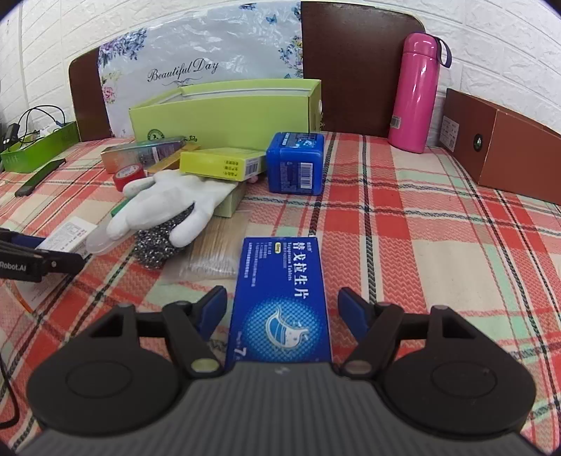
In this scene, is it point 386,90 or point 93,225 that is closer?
point 93,225

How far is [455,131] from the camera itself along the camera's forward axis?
33.6 centimetres

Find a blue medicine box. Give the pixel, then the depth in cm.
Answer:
[281,281], 14.9 cm

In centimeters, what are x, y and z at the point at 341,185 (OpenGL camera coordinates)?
(6.8, 4.9, -29.2)

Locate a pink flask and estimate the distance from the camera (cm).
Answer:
(416,95), 31.6 cm

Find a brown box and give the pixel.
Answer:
(508, 140)

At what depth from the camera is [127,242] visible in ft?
0.728

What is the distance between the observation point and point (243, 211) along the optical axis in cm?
25.9

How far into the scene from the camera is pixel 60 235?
200mm

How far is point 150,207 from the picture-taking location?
0.170m

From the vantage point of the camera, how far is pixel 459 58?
12.42 inches

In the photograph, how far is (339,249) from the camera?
0.702 feet

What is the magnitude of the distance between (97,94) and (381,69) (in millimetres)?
652

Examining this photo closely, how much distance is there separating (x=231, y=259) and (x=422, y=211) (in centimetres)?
20.0

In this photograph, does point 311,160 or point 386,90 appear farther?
point 386,90

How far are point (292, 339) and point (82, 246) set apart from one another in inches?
8.59

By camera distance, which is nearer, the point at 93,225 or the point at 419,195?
the point at 93,225

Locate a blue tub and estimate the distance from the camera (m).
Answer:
(295,163), 0.257 m

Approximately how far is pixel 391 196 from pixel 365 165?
7.1 cm

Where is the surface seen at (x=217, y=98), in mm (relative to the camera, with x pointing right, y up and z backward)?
(-81, 163, -293)

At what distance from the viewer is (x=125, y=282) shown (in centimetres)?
18.3
